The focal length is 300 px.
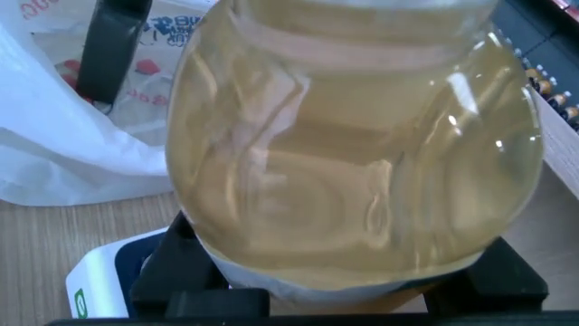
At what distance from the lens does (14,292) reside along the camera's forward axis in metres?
0.178

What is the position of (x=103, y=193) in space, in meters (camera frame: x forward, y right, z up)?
(0.233, -0.147, -0.025)

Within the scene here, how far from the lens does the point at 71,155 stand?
0.679 ft

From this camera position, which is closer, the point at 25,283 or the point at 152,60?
the point at 25,283

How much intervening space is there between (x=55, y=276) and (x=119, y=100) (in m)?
0.178

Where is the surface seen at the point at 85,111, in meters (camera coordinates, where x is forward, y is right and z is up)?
(0.195, -0.135, 0.034)

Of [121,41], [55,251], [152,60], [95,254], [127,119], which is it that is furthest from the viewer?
[152,60]

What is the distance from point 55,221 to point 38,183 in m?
0.030

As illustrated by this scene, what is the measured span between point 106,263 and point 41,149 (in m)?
0.102

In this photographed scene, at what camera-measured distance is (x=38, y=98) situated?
0.605ft

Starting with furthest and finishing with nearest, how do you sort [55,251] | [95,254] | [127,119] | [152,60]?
[152,60]
[127,119]
[55,251]
[95,254]

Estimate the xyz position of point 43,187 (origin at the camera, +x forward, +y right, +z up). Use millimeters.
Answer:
(205, -171, -18)

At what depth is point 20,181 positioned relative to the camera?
0.196 m

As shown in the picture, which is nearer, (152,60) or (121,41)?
(121,41)

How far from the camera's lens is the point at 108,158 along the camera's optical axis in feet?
0.681

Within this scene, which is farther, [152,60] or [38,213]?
[152,60]

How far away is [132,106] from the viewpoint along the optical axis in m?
0.309

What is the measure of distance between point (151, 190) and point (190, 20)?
0.216 meters

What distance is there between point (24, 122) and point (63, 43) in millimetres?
133

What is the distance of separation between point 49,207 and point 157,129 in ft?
0.414

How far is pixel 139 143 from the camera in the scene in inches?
8.32

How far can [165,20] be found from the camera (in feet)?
1.103

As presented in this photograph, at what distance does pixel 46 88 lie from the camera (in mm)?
184
